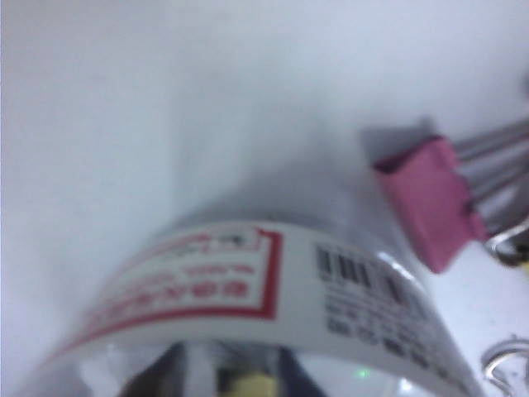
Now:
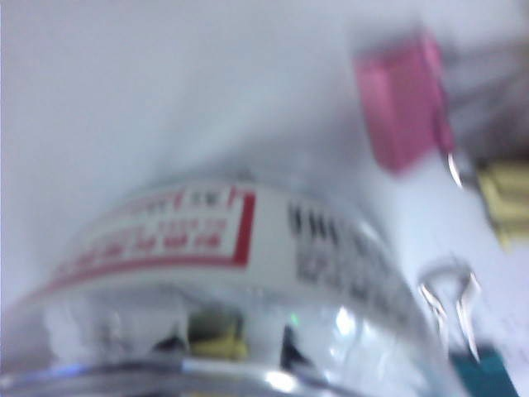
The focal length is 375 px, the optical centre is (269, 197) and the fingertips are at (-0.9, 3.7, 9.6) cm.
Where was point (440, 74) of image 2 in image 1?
[461, 170]
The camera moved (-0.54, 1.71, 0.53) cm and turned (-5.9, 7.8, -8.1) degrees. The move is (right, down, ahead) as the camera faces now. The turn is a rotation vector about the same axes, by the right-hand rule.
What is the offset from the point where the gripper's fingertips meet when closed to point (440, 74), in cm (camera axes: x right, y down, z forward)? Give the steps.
Same point in image 1: (461, 170)
Lens distortion: small
Without the rotation = (461, 170) rotated by (5.9, -7.8, 8.1) degrees = (406, 156)
Shift in y = 156 - 74 = 82 px
Pixels from centre = 156 - 197 = -41 px
Depth = (focal length * move down - pixels from centre * move ahead) / shift = (375 * 1.71 - (-41) * 0.53) / 82 = (641.25 - (-21.73)) / 82 = 662.98 / 82 = 8.1 cm
Right of the camera = (x - centre x) * depth / focal length = (440 - 269) * 8.1 / 375 = 3.7 cm
Down from the camera = (y - centre y) * depth / focal length = (74 - 197) * 8.1 / 375 = -2.7 cm
From the fingertips = (right, down, depth) - fingertips = (3.7, -2.7, 8.1) - (-0.9, 3.7, 9.6) = (4.6, -6.4, -1.5) cm
Would the fingertips close on that exact spot? no
